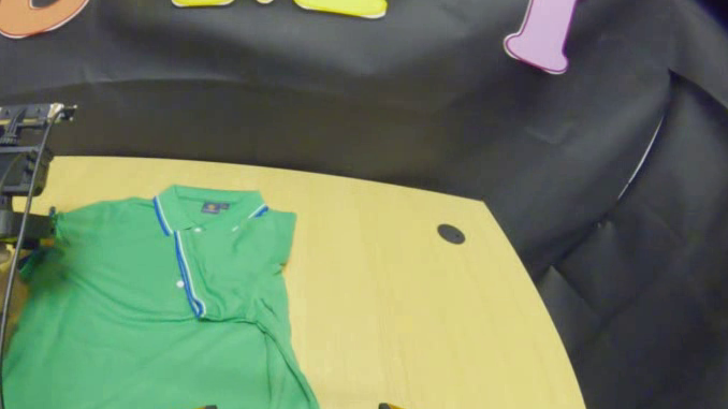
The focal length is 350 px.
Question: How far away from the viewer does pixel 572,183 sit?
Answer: 71.4 cm

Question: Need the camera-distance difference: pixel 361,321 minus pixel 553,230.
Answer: -41.1 cm

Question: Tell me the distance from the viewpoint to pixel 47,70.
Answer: 41.4 cm

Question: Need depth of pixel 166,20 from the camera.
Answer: 44.3 cm

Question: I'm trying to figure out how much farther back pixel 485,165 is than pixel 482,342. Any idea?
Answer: 30.5 cm

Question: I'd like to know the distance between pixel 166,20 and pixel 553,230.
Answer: 96.8 cm

